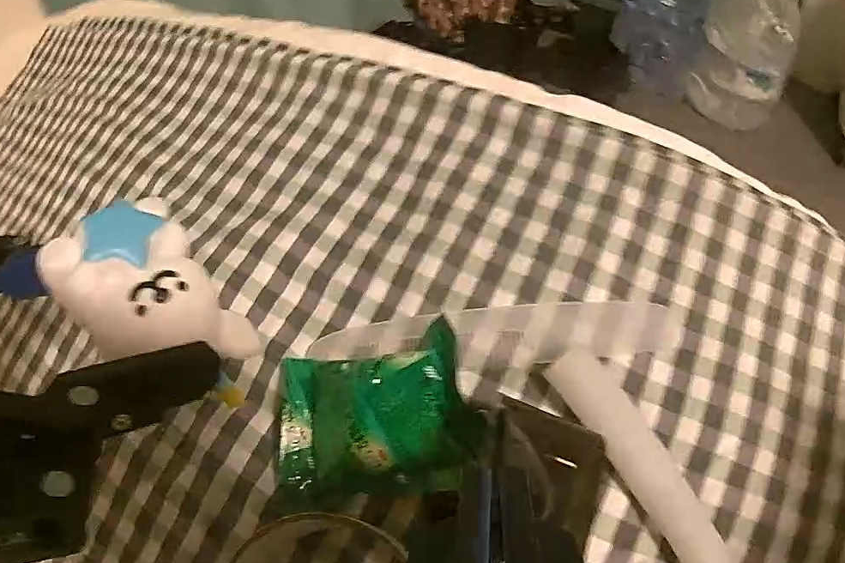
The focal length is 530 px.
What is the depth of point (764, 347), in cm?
21.3
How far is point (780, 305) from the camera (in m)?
0.22
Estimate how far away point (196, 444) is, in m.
0.20
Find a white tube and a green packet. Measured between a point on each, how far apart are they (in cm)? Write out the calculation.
White tube: pixel (599, 402), depth ≈ 19.7 cm
Green packet: pixel (374, 425), depth ≈ 18.6 cm
Offset in the image plane ≈ 8.3 cm
Depth offset = 19.7 − 18.6 = 1.1 cm
Distance = √(offset in the image plane² + depth offset²) = √(8.3² + 1.1²) = 8.4 cm
